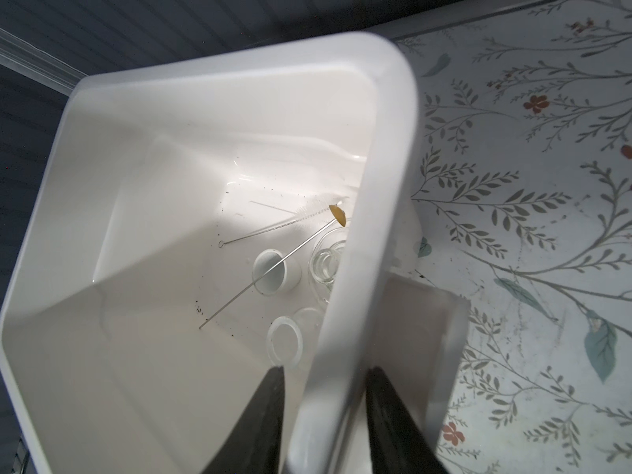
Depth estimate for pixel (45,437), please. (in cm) 16.7 cm.
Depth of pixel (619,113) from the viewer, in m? 0.173 m.
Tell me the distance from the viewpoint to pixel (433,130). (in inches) 9.5 in.
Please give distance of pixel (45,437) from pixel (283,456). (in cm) 17.8 cm.
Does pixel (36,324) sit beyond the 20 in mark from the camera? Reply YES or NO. NO.
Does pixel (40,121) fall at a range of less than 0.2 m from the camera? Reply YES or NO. NO.
